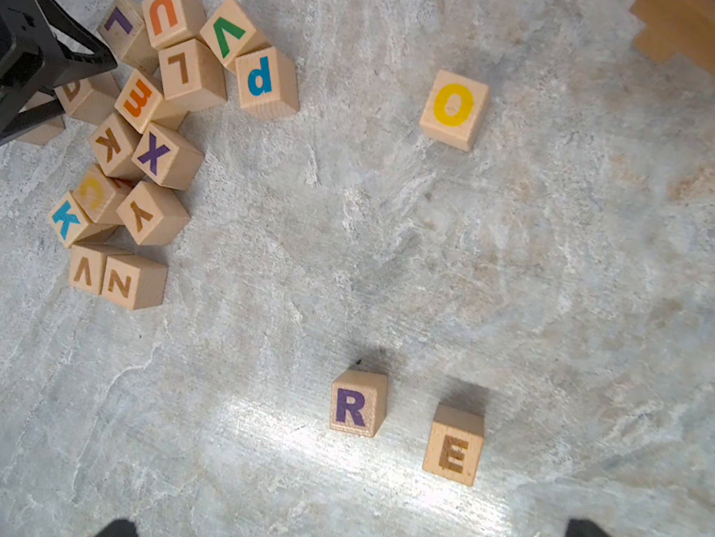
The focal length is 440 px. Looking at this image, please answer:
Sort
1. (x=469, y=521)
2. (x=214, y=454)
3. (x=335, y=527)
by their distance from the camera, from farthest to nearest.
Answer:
(x=214, y=454) → (x=335, y=527) → (x=469, y=521)

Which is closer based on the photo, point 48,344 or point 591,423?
point 591,423

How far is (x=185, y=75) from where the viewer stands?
29.4 centimetres

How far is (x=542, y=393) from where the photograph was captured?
264 millimetres

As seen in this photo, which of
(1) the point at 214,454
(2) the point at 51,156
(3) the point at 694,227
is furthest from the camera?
(2) the point at 51,156

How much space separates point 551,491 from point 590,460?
0.029m

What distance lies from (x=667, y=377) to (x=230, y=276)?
0.283 m

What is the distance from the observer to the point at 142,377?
1.152 feet

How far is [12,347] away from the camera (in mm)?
392

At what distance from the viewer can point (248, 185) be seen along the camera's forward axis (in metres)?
0.317

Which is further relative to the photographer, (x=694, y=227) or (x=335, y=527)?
(x=335, y=527)

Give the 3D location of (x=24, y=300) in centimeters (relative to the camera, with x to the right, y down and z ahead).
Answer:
(-29.0, 2.7, 38.6)

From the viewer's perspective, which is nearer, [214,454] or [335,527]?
[335,527]

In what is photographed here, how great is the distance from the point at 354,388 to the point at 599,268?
157 millimetres

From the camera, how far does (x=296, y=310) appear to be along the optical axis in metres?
0.310

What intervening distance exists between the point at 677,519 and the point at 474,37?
0.935 feet

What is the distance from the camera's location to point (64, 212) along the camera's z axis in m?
0.329

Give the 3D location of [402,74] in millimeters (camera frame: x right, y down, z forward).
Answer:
(28, -112, 283)

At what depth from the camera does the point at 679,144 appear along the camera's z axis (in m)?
0.241

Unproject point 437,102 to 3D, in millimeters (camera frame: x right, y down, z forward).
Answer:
(44, -85, 249)

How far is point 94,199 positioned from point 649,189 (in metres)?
0.357

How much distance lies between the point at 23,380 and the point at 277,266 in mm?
268

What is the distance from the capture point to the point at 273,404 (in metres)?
0.318
